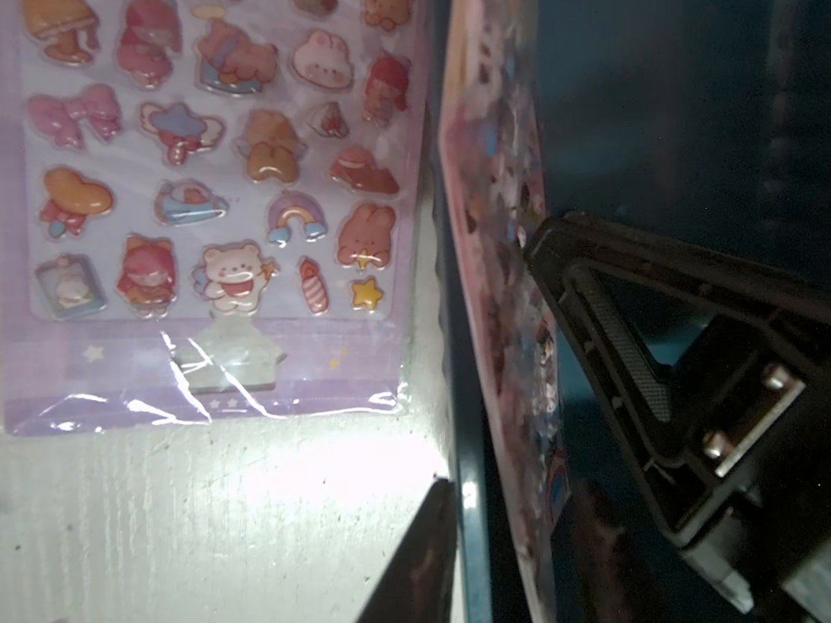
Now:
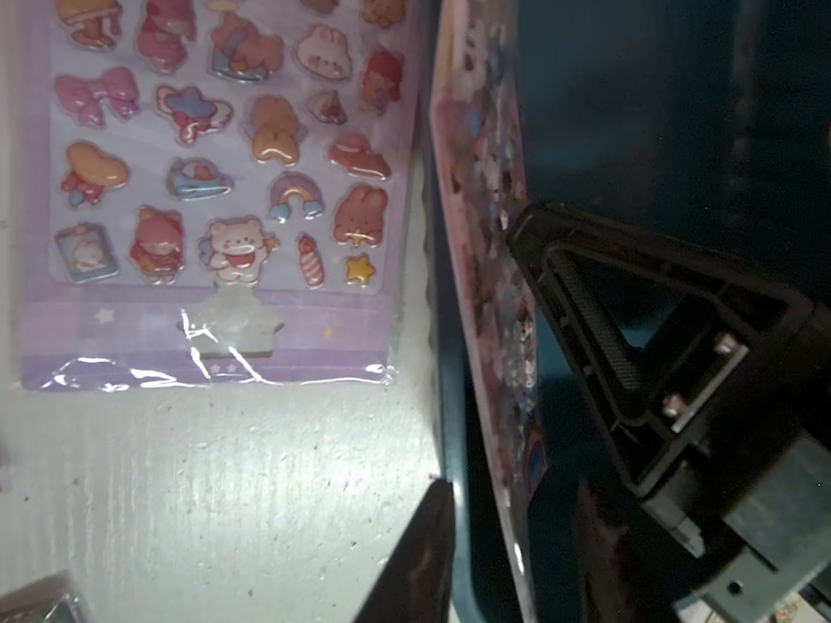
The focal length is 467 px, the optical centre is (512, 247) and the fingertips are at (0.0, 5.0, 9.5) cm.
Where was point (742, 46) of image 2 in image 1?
[778, 37]
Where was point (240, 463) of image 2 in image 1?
[244, 501]
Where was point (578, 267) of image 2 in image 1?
[603, 286]
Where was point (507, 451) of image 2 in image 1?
[527, 486]
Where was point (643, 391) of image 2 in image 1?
[679, 424]
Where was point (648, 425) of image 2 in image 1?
[687, 467]
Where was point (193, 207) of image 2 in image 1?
[185, 233]
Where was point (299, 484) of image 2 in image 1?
[308, 520]
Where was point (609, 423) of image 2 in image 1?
[642, 461]
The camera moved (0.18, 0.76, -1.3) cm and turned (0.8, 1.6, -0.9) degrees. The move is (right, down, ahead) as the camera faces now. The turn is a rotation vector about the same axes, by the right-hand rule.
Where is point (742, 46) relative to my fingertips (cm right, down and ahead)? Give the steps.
Same point in image 1: (778, 37)
Lens distortion: small
Without the rotation = (778, 37) rotated by (-0.8, -1.6, 0.9) degrees = (763, 52)
Parallax in x = 763 − 742 = 21 px
Pixels from centre = 763 − 512 = 251 px
Depth = (focal length × move right − pixels from centre × move ahead) / parallax = (467 × 0.18 − 251 × (-1.3)) / 21 = (84.06 − (-326.3)) / 21 = 410.36 / 21 = 19.5 cm
Right of the camera ≈ 9.6 cm
Down from the camera ≈ -7.9 cm
From the fingertips = (right, down, depth) − fingertips = (9.6, -7.9, 19.5) − (0.0, 5.0, 9.5) = (9.6, -12.9, 10.0) cm
Between the fingers? no
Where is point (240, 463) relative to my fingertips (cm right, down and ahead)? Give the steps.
Same point in image 1: (244, 501)
Lens distortion: small
Without the rotation = (244, 501) rotated by (-0.8, -1.6, 0.9) degrees = (220, 509)
Parallax in y = 509 − 463 = 46 px
Pixels from centre = 509 − 247 = 262 px
Depth = (focal length × move down − pixels from centre × move ahead) / parallax = (467 × 0.76 − 262 × (-1.3)) / 46 = (354.92 − (-340.6)) / 46 = 695.52 / 46 = 15.1 cm
Right of the camera ≈ -8.8 cm
Down from the camera ≈ 6.6 cm
From the fingertips = (right, down, depth) − fingertips = (-8.8, 6.6, 15.1) − (0.0, 5.0, 9.5) = (-8.8, 1.6, 5.6) cm
Between the fingers? no
